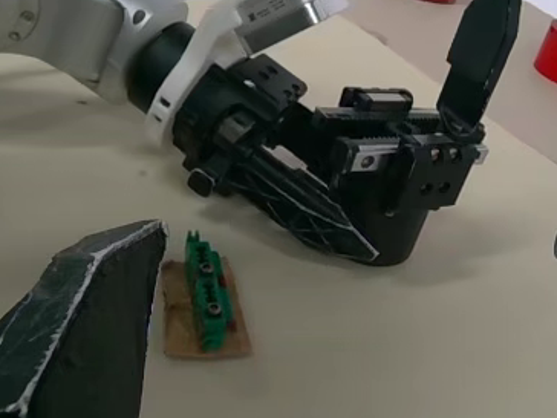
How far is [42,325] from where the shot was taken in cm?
6.8

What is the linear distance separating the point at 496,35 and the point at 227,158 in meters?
0.125

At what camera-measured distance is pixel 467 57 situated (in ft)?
0.821

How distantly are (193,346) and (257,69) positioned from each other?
126 mm

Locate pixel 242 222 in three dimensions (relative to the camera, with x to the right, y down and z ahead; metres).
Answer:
(-0.015, 0.006, 0.274)

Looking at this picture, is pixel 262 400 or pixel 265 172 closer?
pixel 262 400

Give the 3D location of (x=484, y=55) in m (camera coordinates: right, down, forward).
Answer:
(0.087, -0.064, 0.242)

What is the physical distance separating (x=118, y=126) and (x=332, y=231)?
0.460 ft

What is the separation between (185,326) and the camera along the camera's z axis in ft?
0.716

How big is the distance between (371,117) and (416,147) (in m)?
0.029

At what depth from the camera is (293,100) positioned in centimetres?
26.4

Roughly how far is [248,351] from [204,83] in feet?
0.386

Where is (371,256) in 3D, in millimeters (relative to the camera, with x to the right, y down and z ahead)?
(41, 21, 263)

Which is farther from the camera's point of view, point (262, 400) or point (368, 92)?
point (368, 92)

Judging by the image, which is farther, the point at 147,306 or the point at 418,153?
the point at 418,153

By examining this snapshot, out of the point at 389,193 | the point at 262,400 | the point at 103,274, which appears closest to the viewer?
the point at 103,274

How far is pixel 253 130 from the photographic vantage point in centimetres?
25.8

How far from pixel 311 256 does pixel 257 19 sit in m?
0.104

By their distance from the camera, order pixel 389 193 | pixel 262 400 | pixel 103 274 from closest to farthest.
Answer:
1. pixel 103 274
2. pixel 262 400
3. pixel 389 193

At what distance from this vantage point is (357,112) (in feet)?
0.848

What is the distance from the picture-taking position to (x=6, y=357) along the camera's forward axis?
0.214 ft

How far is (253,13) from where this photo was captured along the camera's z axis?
0.244 meters

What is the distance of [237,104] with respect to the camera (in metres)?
0.259
